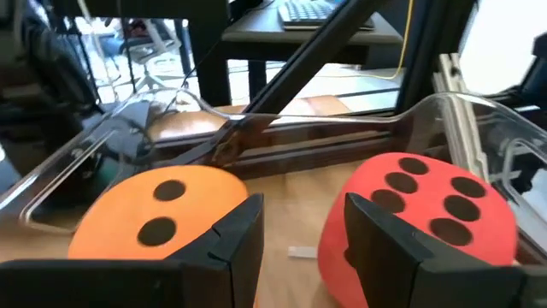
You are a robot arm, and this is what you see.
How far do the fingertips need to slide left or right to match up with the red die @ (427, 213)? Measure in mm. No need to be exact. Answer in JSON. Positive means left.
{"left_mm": -64}
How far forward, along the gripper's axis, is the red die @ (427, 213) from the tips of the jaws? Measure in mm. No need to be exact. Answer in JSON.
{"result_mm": 21}
